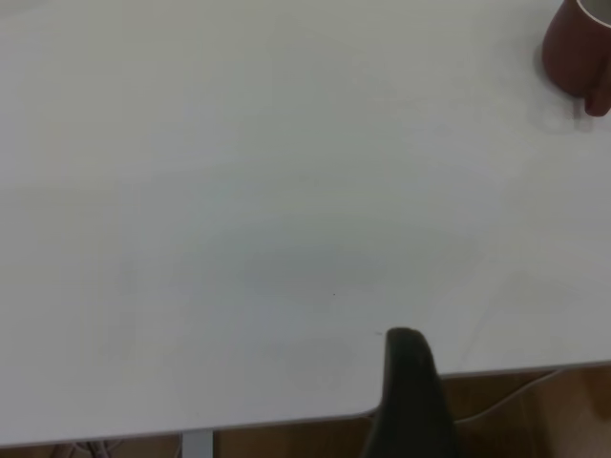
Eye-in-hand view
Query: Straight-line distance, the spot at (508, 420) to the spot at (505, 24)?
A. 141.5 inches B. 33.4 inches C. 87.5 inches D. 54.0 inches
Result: B
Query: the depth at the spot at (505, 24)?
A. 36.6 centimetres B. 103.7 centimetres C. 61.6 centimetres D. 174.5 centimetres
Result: C
